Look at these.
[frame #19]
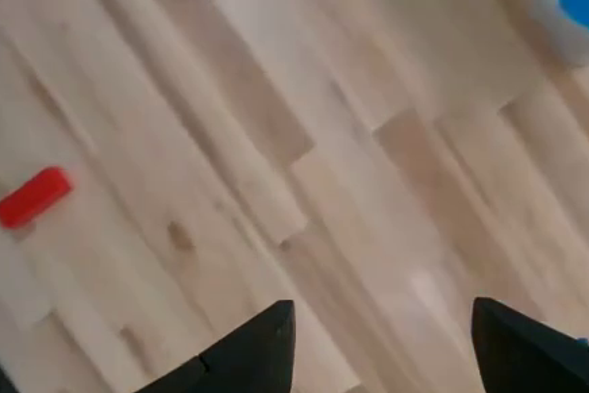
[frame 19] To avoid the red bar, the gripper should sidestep right.
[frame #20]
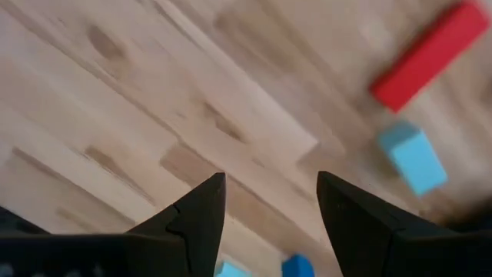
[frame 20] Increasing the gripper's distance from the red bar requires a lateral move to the left.
